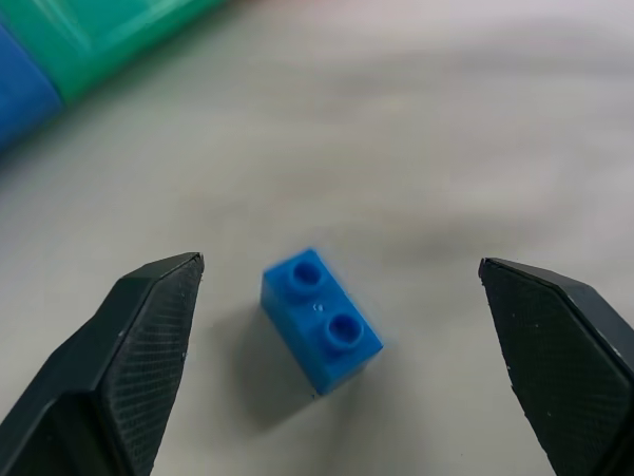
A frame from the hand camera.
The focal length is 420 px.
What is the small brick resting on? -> The small brick is on a pale, greyish-white surface.
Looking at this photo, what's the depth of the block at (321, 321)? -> Measured from the camera, the block at (321, 321) is 11.1 cm away.
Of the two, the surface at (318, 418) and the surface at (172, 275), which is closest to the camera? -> When the surface at (318, 418) and the surface at (172, 275) are compared by distance to the camera, the closer is the surface at (172, 275).
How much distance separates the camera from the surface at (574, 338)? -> From where the picture was taken, the surface at (574, 338) is about 6.7 cm away.
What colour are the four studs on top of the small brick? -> The small brick has only two studs on top, and they are blue.
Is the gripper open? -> Yes, it's open.
